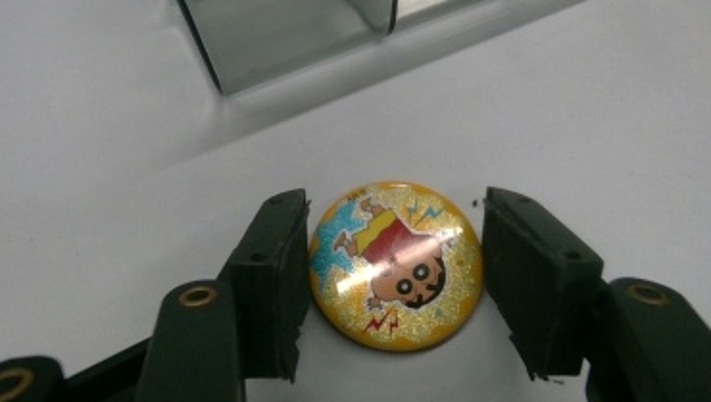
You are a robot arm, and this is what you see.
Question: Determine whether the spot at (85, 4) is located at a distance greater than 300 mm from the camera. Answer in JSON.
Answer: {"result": false}

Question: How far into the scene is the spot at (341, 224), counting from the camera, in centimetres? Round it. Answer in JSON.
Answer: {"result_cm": 9}

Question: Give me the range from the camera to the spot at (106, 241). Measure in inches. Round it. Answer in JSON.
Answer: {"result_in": 5}

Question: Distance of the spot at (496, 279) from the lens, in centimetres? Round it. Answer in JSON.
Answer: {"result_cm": 9}

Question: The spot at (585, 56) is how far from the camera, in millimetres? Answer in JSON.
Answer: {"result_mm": 150}

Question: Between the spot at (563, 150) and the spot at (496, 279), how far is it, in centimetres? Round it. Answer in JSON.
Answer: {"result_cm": 6}

